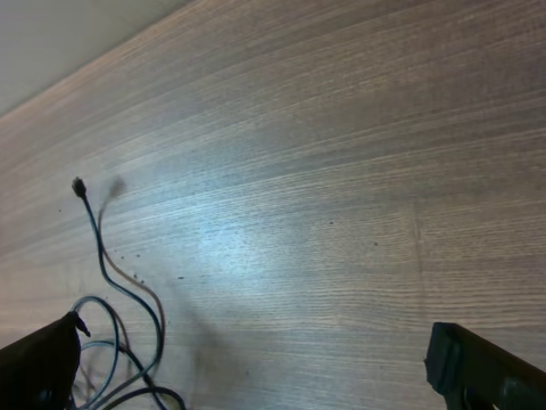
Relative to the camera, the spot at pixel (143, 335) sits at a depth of 0.446 meters.
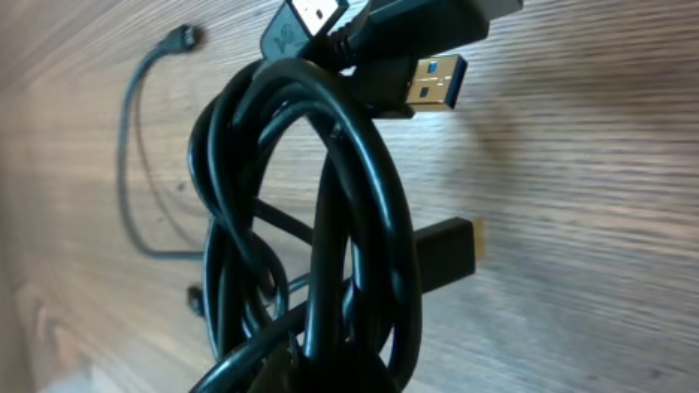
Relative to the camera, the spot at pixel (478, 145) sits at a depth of 0.189 meters.
